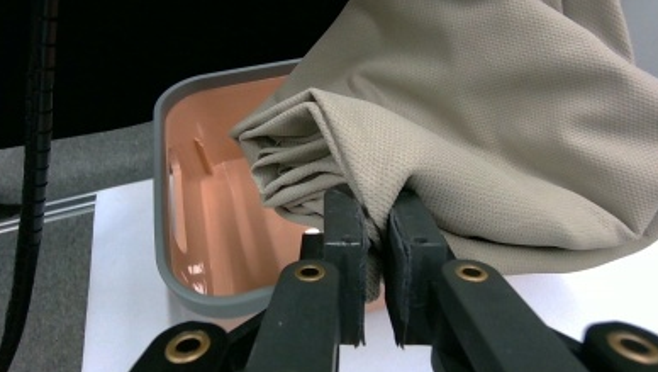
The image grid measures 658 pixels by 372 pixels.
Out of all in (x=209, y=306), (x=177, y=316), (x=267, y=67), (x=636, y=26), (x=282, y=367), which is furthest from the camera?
(x=636, y=26)

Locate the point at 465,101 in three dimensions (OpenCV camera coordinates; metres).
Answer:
(0.051, -0.032, 0.137)

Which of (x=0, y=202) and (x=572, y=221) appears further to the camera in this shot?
(x=0, y=202)

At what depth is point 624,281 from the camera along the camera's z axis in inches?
10.34

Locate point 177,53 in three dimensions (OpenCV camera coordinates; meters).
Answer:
(-0.419, -0.366, 1.024)

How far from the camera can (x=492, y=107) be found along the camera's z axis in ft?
0.44

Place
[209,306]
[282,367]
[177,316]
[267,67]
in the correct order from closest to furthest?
[282,367], [209,306], [177,316], [267,67]

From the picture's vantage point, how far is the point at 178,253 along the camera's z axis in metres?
0.20

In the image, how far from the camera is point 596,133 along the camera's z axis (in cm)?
11.5

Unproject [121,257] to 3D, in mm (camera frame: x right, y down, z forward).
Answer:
(-158, 54, 280)

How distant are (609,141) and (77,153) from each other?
1.53m

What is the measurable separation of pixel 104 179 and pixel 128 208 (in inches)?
42.18

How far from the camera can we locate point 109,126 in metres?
1.17

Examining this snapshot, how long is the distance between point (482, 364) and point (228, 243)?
0.26 metres

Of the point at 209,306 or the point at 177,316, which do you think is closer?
the point at 209,306

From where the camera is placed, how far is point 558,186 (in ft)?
0.39

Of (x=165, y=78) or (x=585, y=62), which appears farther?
(x=165, y=78)

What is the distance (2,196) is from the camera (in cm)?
115.3

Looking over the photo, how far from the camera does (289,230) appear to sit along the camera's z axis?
29.4 centimetres

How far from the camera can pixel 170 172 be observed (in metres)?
0.25

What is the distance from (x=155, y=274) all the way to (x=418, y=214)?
0.24 metres

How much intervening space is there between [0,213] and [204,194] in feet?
3.82

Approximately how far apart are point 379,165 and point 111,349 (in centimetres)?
23.6
